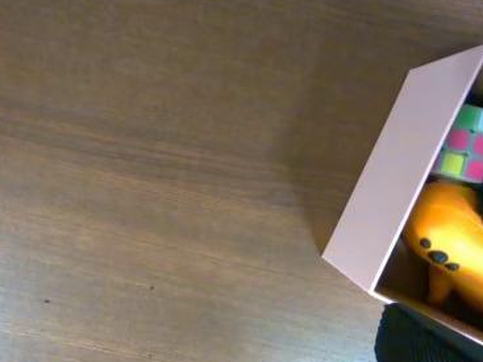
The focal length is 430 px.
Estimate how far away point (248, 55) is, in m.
0.385
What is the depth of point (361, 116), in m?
0.385
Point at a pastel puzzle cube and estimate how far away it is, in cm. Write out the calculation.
Pixel: (465, 154)
Edge pixels: (457, 179), (480, 109)
Apparent size = √((480 - 457)² + (179 - 109)²) = 74 px
Real size ≈ 5.7 cm
Distance = focal length × real size / apparent size = 430 × 5.7 / 74 = 33.1 cm
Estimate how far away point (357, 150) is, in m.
0.387
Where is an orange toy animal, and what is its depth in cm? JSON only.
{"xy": [481, 267], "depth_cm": 32.5}
